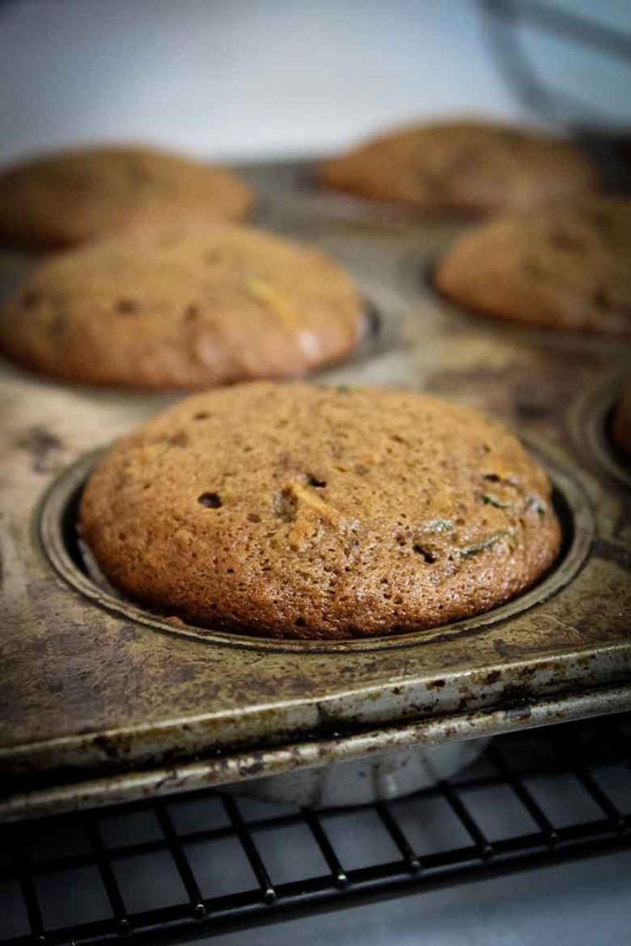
Query: Guess the length of the muffin pan rim near (242, 639). Give it in centimetres. Return JSON.
Result: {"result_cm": 7.3}
Query: What is the length of the baked muffin near (319, 512) at its widest or tallest, whichever is longer? Give it in centimetres. Return JSON.
Result: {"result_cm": 6.6}
